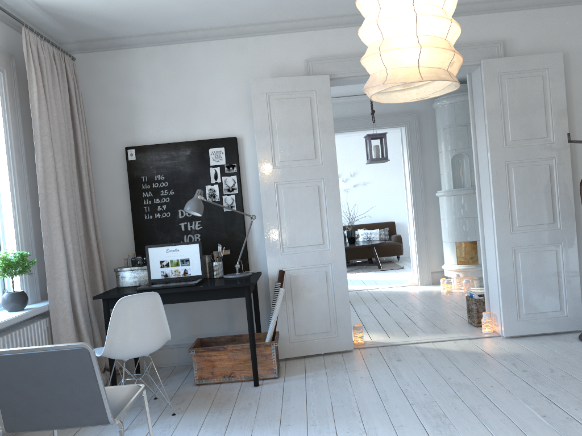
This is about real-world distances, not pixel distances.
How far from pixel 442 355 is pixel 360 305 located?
7.61ft

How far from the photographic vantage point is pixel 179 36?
13.8ft

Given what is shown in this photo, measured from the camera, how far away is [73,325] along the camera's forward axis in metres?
3.61

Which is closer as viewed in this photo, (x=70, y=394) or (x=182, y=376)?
(x=70, y=394)

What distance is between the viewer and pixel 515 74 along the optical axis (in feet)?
13.7

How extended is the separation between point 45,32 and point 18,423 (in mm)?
3131

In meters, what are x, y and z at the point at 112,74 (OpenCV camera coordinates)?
(-1.52, -1.31, 4.31)

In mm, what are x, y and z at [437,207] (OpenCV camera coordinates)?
(2135, -287, 7323)

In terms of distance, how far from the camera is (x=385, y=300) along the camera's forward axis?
6.47 metres

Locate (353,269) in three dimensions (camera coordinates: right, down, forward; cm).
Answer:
(124, 83, 994)

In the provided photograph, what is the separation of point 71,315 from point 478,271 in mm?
5101

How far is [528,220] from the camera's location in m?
4.21

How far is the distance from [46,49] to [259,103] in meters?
1.62

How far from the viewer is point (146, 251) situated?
3.96 meters

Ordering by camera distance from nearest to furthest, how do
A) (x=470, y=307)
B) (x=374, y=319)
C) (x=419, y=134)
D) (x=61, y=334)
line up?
(x=61, y=334) < (x=470, y=307) < (x=374, y=319) < (x=419, y=134)

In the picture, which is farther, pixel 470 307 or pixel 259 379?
pixel 470 307

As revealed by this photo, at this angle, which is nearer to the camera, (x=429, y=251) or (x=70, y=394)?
(x=70, y=394)

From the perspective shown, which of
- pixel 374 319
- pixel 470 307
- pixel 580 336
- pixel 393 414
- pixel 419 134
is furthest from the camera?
pixel 419 134

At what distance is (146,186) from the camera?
169 inches

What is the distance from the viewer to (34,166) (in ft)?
12.5

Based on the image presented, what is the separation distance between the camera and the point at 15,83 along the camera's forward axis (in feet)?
11.8

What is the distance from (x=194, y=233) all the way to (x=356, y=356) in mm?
1700

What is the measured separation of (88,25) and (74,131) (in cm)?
82
